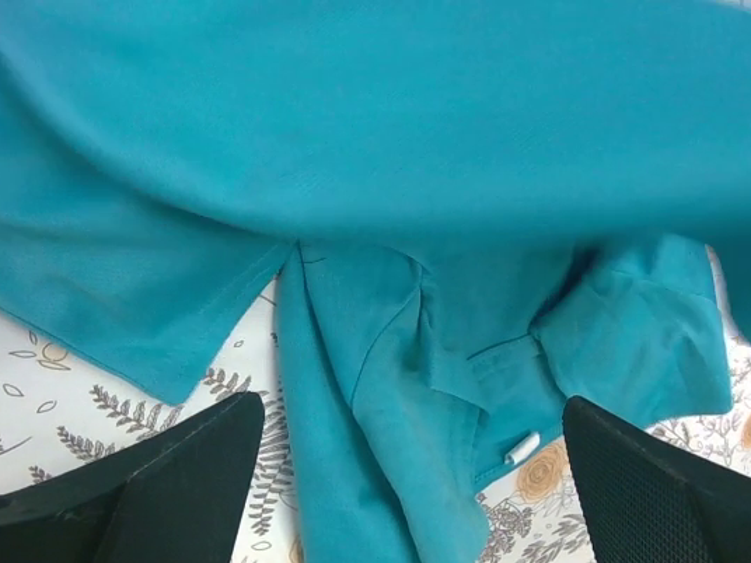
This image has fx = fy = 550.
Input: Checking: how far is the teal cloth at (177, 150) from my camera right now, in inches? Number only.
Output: 6.9
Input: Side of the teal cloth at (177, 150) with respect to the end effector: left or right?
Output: left
